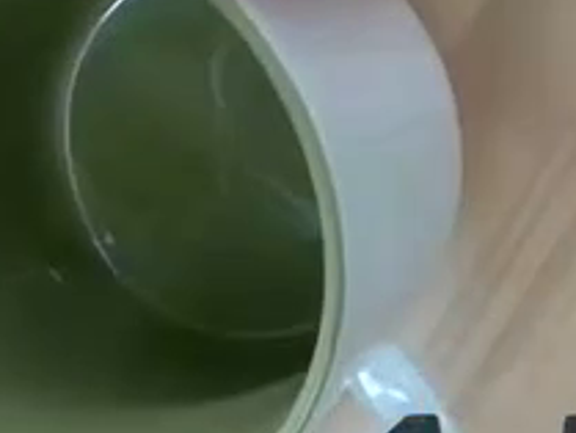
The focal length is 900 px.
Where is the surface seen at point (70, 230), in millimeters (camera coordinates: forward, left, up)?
(221, 50, -4)

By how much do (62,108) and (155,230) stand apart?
0.035m

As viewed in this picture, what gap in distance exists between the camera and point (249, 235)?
0.722 feet

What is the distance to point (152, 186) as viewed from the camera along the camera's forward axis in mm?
223

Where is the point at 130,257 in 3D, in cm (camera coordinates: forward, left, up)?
(22.6, 3.7, -1.1)

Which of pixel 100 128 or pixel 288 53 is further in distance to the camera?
pixel 100 128

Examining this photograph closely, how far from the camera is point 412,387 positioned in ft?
0.848

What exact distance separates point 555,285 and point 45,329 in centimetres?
13.2

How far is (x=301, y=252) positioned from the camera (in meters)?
0.218

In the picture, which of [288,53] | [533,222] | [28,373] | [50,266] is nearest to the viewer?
[288,53]

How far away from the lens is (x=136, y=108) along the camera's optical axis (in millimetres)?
221

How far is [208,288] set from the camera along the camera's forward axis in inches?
8.77

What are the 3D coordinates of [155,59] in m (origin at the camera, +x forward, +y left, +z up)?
(0.218, 0.029, 0.036)

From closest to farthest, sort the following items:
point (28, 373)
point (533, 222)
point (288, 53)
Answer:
point (288, 53) < point (28, 373) < point (533, 222)

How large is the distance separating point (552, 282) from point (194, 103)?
106mm

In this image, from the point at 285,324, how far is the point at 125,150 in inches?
2.20

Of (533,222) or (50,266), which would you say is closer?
(50,266)

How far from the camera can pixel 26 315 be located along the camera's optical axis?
0.639 ft

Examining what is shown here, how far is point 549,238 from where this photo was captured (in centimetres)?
23.7

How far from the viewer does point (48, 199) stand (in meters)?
0.217

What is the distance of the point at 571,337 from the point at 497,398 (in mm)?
29

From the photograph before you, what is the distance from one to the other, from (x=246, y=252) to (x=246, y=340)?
0.070ft
